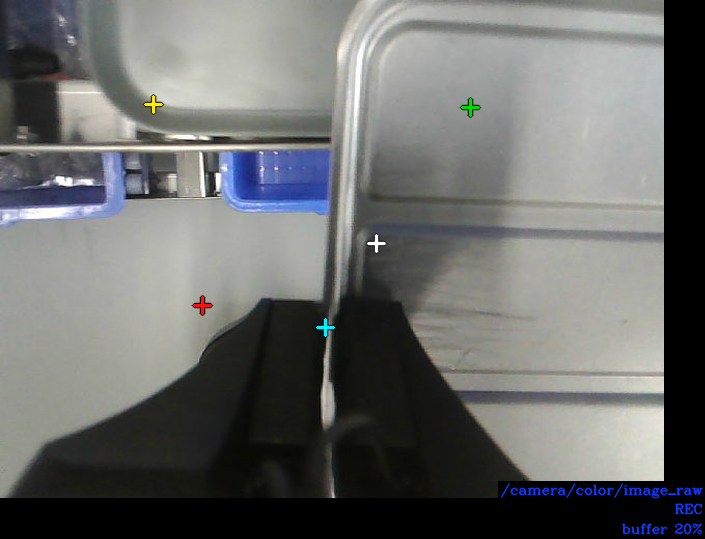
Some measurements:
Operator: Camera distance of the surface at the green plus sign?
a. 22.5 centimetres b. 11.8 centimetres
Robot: b. 11.8 centimetres
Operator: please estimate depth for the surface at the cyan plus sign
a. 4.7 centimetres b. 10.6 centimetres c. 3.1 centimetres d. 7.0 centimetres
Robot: b. 10.6 centimetres
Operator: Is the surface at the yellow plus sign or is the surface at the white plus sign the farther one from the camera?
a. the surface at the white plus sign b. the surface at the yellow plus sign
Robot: b. the surface at the yellow plus sign
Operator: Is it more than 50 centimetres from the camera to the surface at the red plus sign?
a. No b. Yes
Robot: b. Yes
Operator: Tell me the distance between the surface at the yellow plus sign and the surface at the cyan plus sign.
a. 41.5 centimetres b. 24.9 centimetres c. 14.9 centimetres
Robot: c. 14.9 centimetres
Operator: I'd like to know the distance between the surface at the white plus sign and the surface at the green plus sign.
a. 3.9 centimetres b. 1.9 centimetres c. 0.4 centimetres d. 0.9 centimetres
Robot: a. 3.9 centimetres
